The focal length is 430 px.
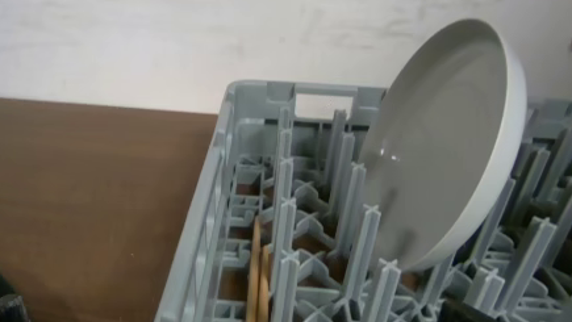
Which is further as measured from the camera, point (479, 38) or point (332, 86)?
point (332, 86)

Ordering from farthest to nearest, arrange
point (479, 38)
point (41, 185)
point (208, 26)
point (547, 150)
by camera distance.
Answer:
point (208, 26) → point (547, 150) → point (41, 185) → point (479, 38)

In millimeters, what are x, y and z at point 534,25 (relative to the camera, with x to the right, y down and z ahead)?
(309, -171, 580)

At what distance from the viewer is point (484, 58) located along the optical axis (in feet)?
0.984

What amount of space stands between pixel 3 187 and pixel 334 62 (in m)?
0.440

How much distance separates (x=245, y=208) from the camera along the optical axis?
40.3cm

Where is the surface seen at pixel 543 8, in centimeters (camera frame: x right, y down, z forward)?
(31.4, -18.9, 57.0)

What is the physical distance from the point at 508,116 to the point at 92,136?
0.479m

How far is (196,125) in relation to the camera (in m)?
0.596

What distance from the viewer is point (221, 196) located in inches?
13.26

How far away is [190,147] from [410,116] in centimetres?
27.7

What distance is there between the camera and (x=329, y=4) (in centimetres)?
56.6

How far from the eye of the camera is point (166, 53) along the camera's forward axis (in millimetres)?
593

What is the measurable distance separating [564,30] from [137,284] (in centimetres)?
59.1

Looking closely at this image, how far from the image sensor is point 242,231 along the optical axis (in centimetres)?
38.3

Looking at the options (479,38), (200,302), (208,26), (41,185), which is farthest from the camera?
(208,26)

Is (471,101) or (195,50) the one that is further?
(195,50)

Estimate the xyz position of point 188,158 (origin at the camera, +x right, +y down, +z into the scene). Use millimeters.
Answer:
(-120, -3, 511)

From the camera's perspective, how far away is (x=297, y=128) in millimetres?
496

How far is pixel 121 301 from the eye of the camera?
1.013 ft

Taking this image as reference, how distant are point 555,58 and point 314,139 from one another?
0.346 metres

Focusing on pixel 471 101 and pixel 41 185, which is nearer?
pixel 471 101

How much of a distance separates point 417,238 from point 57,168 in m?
0.389
